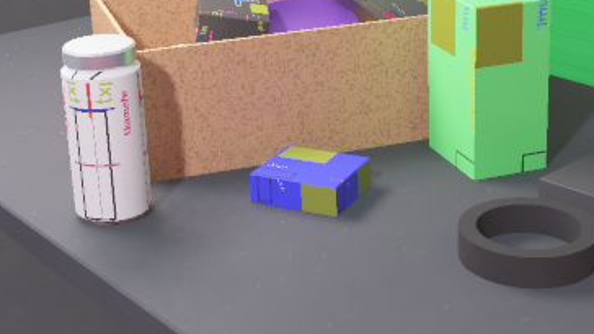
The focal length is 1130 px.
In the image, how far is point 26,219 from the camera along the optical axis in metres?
0.938

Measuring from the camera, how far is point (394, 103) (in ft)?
3.438

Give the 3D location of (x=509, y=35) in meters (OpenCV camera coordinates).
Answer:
(0.176, -0.110, 0.937)

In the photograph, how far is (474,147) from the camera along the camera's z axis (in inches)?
37.98

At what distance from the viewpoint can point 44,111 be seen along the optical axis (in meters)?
1.186

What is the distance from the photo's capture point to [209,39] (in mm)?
1075

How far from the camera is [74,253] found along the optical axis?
0.876 metres

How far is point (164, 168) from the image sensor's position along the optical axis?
0.999 m

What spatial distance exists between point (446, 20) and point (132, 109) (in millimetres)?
283

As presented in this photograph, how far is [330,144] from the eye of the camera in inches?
41.04

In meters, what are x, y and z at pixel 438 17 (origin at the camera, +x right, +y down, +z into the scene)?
(0.124, -0.132, 0.988)

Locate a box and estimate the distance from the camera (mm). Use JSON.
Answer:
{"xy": [488, 77], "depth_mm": 945}
